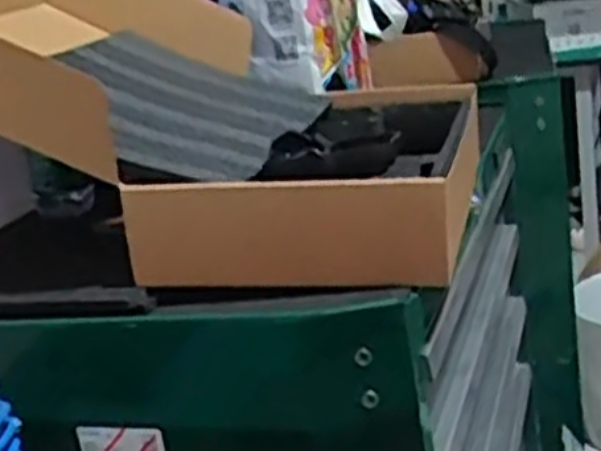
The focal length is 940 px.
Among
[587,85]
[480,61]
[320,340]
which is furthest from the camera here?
[587,85]

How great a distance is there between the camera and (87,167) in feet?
2.450

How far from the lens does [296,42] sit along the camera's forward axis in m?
1.132

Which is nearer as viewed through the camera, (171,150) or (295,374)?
(295,374)

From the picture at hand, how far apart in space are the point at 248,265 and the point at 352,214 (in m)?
0.112

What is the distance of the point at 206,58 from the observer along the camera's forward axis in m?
1.118

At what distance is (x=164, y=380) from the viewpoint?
0.783 m

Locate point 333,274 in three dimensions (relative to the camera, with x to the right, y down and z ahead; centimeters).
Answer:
(2.8, 4.1, 77.9)

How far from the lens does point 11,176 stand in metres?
0.990

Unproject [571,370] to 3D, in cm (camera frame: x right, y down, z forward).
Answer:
(53.8, 28.9, 183.2)

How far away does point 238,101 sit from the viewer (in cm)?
99.5

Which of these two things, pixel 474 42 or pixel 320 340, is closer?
pixel 320 340

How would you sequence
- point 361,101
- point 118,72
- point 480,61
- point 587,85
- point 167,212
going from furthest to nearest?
point 587,85
point 480,61
point 361,101
point 118,72
point 167,212

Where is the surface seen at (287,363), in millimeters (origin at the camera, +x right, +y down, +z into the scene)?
(-10, 104, 716)

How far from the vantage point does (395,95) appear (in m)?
1.033

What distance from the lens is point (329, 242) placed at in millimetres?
756

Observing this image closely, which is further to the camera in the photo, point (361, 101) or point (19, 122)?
point (361, 101)

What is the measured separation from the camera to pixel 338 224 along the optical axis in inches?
29.02

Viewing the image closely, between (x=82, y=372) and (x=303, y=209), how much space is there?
23.4 centimetres

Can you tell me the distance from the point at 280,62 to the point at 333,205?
0.453m

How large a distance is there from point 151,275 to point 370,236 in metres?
0.192

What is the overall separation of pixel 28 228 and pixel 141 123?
242mm

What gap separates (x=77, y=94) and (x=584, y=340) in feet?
4.437
